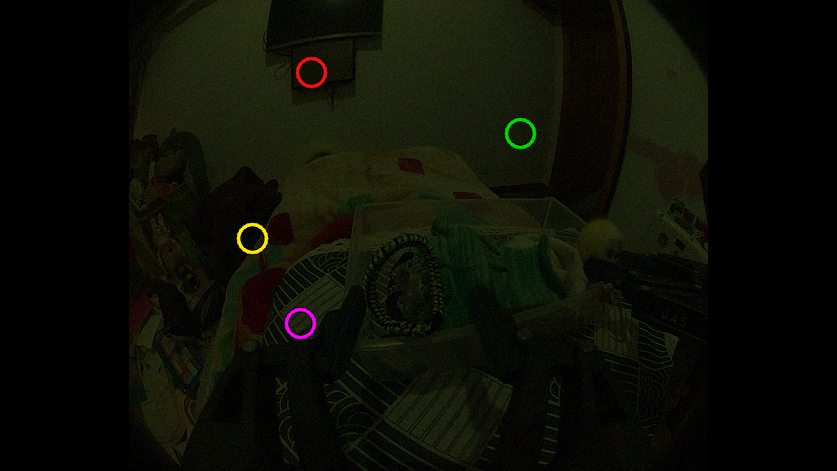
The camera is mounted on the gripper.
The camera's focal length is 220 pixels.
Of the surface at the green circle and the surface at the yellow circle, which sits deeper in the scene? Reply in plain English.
That would be the surface at the green circle.
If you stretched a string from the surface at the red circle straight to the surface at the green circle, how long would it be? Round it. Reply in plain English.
Looks like 67 inches.
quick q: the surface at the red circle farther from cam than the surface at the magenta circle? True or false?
true
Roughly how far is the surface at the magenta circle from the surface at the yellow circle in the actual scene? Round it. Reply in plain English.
Estimated: 19 inches.
